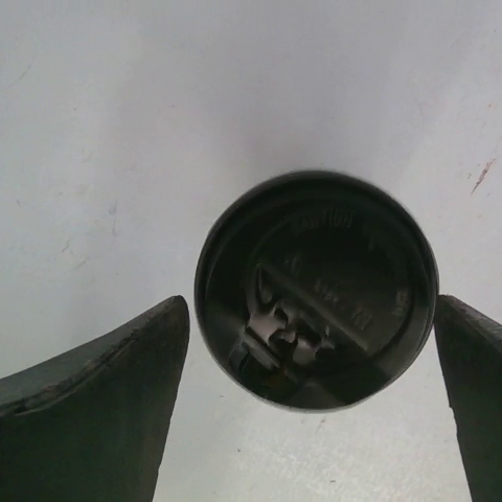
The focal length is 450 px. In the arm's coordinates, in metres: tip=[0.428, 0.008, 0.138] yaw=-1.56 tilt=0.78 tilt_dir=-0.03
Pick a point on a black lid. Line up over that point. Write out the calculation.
Black lid: pixel (315, 293)
Going straight down, the gripper lands at: (310, 301)
Offset right in the picture ≈ 0.002 m
Offset up in the picture ≈ 0.003 m
Picture right, in the arm's axes = (cos(yaw), sin(yaw)) = (cos(-1.56), sin(-1.56)) = (0.011, -1.000)
Picture up, in the arm's axes = (-sin(yaw), cos(yaw)) = (1.000, 0.011)
Move = offset right × picture right + offset up × picture up = 0.002 × (0.011, -1.000) + 0.003 × (1.000, 0.011) = (0.003, -0.002) m
Goal = tip + move = (0.428, 0.008) + (0.003, -0.002) = (0.431, 0.006) m
Length of the move = √(0.003² + (-0.002)²) = 0.004 m
Already lined up (within 0.02 m)? 0.004 < 0.02, so yes
